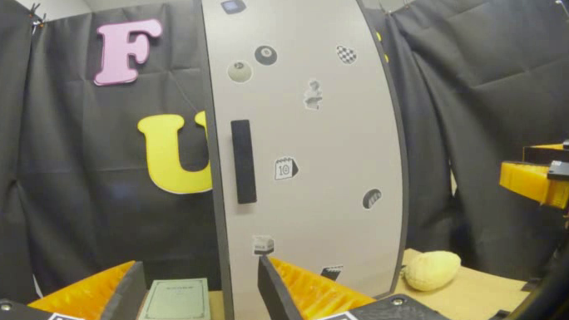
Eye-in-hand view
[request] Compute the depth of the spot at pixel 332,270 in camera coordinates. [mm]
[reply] 501 mm
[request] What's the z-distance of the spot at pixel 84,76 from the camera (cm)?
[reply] 78.0 cm
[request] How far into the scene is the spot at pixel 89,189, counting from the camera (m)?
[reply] 0.752 m
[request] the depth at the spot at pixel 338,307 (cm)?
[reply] 10.0 cm
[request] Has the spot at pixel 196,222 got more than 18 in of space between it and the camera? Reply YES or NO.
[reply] YES
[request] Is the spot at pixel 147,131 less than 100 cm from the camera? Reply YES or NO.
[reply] YES
